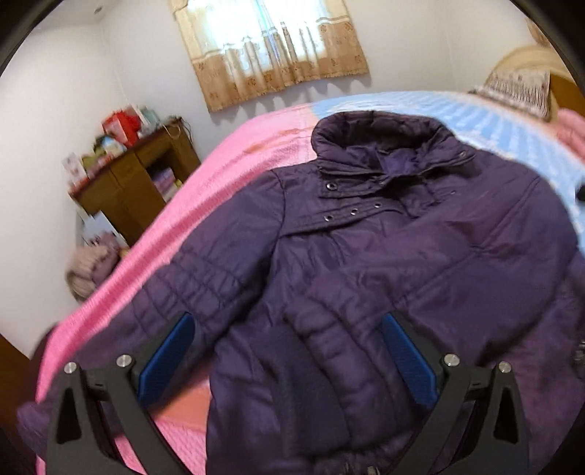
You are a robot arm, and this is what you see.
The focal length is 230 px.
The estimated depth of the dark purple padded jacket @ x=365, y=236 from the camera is eighteen centimetres.
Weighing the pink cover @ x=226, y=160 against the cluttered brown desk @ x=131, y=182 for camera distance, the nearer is the pink cover.
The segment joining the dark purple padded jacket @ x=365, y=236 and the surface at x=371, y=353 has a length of eleven centimetres.
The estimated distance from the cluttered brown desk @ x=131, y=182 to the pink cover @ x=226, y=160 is one hundred twenty-two centimetres.
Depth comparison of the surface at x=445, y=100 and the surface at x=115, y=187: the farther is the surface at x=115, y=187.
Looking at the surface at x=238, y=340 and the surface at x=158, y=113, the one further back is the surface at x=158, y=113.
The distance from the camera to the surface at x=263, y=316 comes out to sixteen centimetres.
